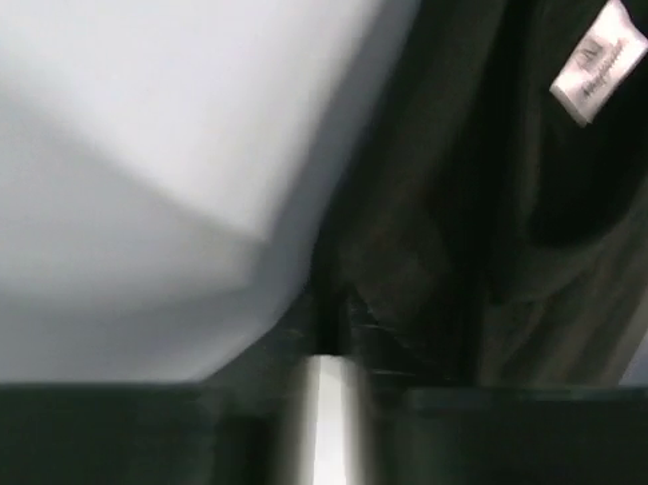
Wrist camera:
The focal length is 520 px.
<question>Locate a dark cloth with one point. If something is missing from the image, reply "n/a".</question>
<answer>(437, 243)</answer>
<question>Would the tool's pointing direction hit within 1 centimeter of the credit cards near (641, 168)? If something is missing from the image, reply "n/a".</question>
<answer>n/a</answer>
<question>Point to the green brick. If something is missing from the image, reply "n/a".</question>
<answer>n/a</answer>
